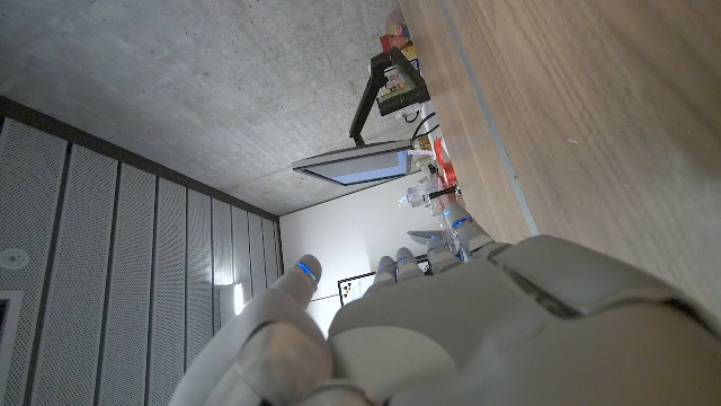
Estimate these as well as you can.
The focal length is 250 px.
Prompt: How far from the camera would you say the spot at pixel [150, 146] is, in feet?
Response: Maybe 4.6 feet.

Prompt: Compute the depth of the spot at pixel [304, 152] in camera coordinates. [feet]
Response: Looks like 5.8 feet.

Prompt: Does the spot at pixel [134, 351] fall at a range of less than 2 feet from the camera?
Response: No.

Prompt: The spot at pixel [123, 256] is further than the spot at pixel [604, 140] by how much, in feet?
Response: By about 3.8 feet.

Prompt: What's the z-distance of the spot at pixel [168, 332] from the camera, in feet?
Response: The spot at pixel [168, 332] sits about 4.6 feet away.

Prompt: how far between the spot at pixel [152, 195] and the spot at pixel [150, 146]
[feet]
Response: I'd say 0.9 feet.

